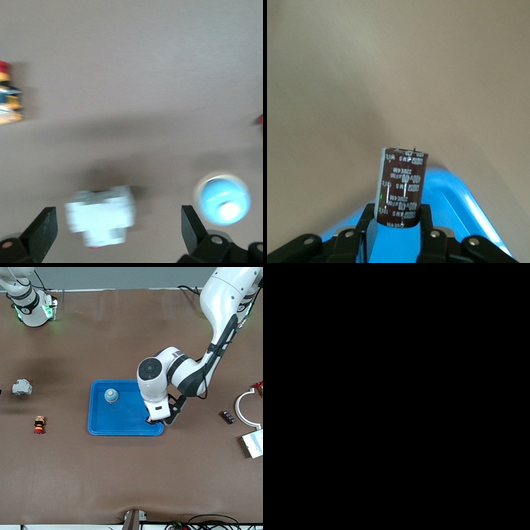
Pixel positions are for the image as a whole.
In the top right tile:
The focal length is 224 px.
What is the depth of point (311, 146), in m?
0.258
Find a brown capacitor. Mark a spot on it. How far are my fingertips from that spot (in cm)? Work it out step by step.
Where the fingertips would meet: at (397, 224), depth ≈ 16.4 cm
Brown capacitor: at (401, 185), depth ≈ 13.4 cm
Forward = object depth − fingertip depth = 13.4 − 16.4 = -3.0 cm
Right of the fingertips ≈ 0.4 cm
Down from the fingertips ≈ -3.5 cm
Total distance = √(forward² + right² + down²) = √((-3.0)² + 0.4² + (-3.5)²) = 4.6 cm
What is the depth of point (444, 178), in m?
0.221
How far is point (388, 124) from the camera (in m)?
0.258
